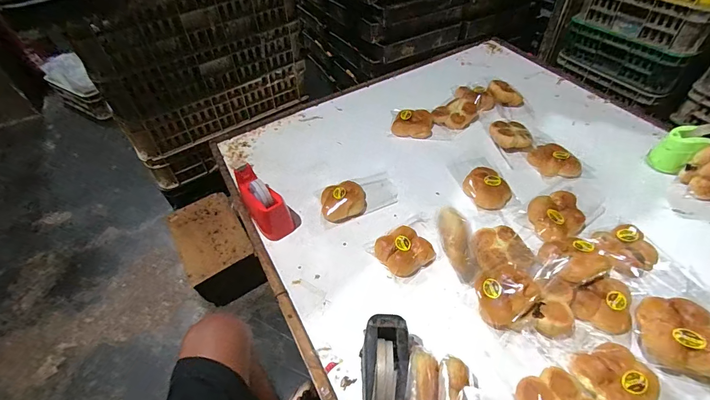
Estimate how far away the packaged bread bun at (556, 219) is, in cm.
78.9
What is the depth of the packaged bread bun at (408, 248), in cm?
76.8
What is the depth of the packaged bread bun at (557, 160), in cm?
92.2
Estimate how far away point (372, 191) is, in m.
0.866
